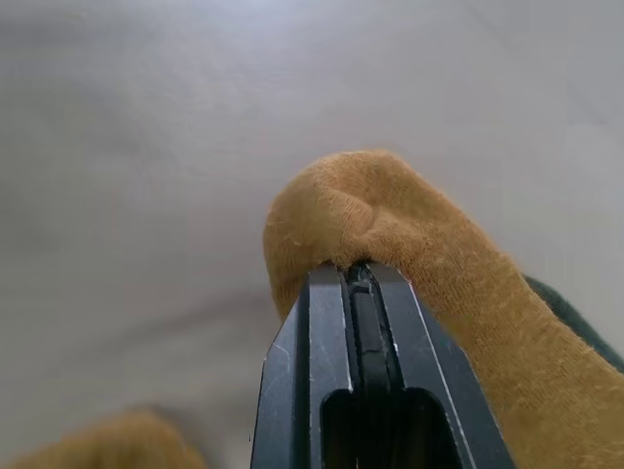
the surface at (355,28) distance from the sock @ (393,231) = 210 mm
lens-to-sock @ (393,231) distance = 108 mm
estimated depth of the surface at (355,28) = 265 mm
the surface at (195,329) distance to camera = 138 mm
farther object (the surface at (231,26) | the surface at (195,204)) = the surface at (231,26)
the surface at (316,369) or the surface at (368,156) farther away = the surface at (368,156)
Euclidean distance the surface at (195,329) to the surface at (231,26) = 206 mm
